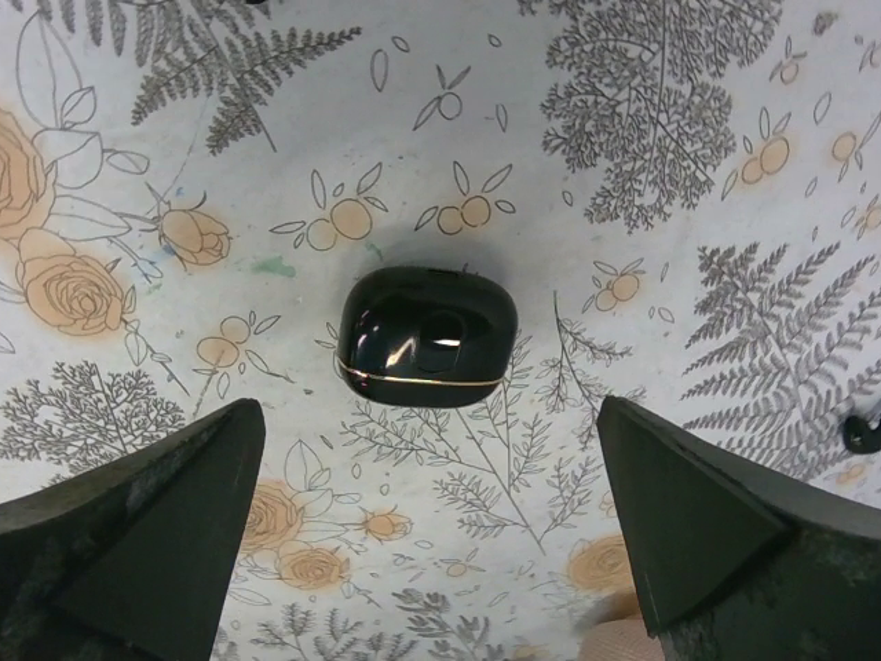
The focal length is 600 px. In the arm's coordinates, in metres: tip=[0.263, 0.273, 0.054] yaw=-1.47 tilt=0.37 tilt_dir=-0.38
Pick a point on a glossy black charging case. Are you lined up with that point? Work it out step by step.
Glossy black charging case: pixel (430, 317)
Going straight down, the gripper lands at: (415, 353)
Gap right in the image ~ 0.005 m
Gap up in the image ~ 0.010 m
Image right, in the arm's axes = (cos(yaw), sin(yaw)) = (cos(-1.47), sin(-1.47)) = (0.101, -0.995)
Image up, in the arm's axes = (-sin(yaw), cos(yaw)) = (0.995, 0.101)
Move = gap right * image right + gap up * image up = 0.005 * (0.101, -0.995) + 0.010 * (0.995, 0.101) = (0.010, -0.004) m
New position = tip + move = (0.263, 0.273) + (0.010, -0.004) = (0.273, 0.269) m
Distance to move = sqrt(0.010**2 + (-0.004)**2) = 0.011 m
Lined up (within 0.02 m)? 0.011 < 0.02, so yes
